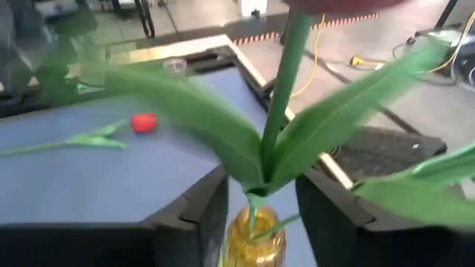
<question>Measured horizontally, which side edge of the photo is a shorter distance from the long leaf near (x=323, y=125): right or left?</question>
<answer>Right.</answer>
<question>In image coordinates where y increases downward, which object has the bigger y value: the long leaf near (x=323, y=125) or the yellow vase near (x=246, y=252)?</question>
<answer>The yellow vase.</answer>
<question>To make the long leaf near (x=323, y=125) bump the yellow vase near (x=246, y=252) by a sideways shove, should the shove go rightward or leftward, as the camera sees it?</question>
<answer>Leftward.</answer>
